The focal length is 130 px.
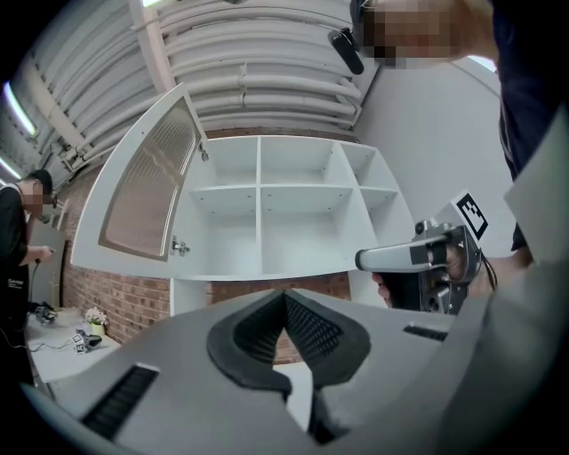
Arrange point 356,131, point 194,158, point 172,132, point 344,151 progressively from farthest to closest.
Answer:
point 356,131 → point 344,151 → point 194,158 → point 172,132

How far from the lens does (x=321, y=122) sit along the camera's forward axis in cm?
117.7

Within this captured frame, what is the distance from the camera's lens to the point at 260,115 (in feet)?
3.222

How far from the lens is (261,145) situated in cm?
63.5

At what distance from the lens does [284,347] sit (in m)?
0.506

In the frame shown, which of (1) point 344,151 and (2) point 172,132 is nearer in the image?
(2) point 172,132

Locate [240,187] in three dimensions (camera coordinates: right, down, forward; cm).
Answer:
(-16.1, -13.8, 47.1)

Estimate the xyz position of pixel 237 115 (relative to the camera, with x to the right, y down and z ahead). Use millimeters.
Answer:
(-405, -956, 945)

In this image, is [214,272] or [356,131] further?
[356,131]

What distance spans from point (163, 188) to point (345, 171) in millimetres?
717

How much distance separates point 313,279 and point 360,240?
0.321 m

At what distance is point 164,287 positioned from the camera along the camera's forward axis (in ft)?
1.787

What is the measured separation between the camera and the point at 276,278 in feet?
1.234

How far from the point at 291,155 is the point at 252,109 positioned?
0.719 m

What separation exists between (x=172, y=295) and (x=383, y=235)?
3.269 ft

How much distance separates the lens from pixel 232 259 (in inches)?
23.67

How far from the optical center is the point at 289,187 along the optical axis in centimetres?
49.7
